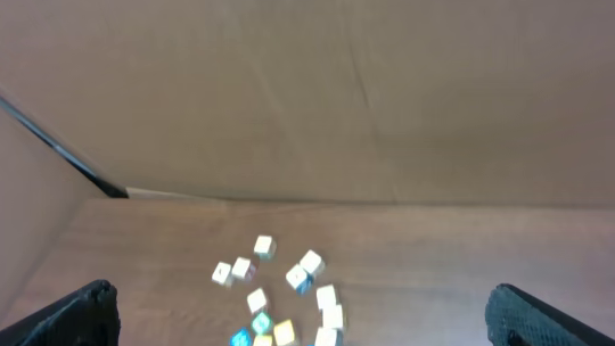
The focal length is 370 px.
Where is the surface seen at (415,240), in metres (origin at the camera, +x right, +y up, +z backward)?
(0.188, -0.118, -0.643)

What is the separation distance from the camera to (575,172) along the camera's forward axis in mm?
522

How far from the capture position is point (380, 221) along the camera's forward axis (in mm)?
690

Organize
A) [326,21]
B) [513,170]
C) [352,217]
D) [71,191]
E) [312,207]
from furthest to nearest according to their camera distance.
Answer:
1. [71,191]
2. [312,207]
3. [352,217]
4. [513,170]
5. [326,21]

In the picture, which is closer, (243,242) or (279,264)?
(279,264)

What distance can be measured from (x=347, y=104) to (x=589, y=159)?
33.9 centimetres

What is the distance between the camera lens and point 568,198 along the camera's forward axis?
57.0 cm

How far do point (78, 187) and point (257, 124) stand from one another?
29.15 inches

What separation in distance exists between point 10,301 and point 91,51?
0.700 meters

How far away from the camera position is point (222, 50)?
0.512 meters

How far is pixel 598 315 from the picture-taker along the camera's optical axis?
48.8 cm

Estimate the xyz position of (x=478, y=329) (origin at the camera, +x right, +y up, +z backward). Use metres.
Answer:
(0.245, -0.224, -0.526)

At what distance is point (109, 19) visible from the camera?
0.531 m

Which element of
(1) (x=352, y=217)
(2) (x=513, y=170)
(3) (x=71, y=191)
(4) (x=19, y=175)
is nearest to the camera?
(2) (x=513, y=170)

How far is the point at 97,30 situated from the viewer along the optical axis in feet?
1.825

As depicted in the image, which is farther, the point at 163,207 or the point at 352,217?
the point at 163,207

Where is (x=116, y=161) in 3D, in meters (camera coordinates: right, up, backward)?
(-0.481, 0.030, -0.934)

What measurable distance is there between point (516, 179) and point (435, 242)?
164 millimetres

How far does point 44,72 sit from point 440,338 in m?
0.834

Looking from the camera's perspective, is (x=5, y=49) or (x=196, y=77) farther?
(x=5, y=49)

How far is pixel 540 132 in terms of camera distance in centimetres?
48.1

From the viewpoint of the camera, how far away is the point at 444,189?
628 millimetres

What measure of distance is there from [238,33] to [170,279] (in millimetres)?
537
